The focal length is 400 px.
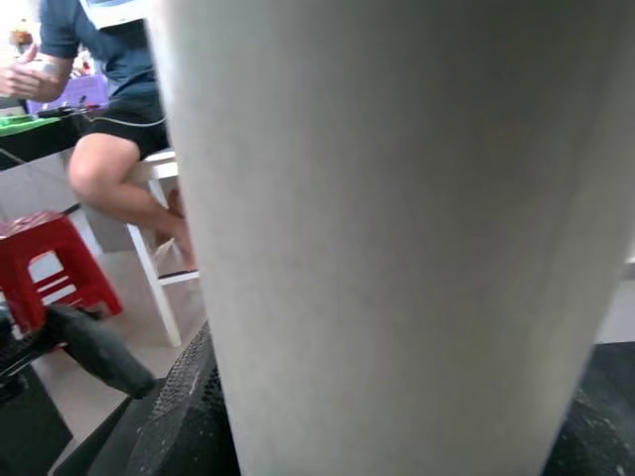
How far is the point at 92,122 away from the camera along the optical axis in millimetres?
1030

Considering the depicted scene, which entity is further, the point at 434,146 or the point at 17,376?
the point at 17,376

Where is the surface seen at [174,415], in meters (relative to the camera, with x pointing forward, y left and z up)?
(0.063, 0.023, -0.029)

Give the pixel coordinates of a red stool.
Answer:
(46, 262)

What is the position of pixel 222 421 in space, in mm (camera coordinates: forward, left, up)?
(64, 15, -30)

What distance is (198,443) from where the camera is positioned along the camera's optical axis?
6.0 centimetres

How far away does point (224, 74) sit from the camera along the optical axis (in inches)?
1.74

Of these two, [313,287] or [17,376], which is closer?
[313,287]

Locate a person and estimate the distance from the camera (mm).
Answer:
[109,109], 1047 mm

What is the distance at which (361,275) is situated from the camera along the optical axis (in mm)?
49

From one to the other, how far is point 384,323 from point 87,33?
4.096 ft

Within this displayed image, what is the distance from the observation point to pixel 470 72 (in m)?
0.040

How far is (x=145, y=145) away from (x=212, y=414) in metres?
1.116

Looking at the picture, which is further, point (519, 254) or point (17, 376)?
point (17, 376)

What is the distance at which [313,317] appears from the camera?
53 mm

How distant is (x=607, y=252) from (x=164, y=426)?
0.224 ft

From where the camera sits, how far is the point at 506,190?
45mm

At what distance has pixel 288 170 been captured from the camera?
0.046m
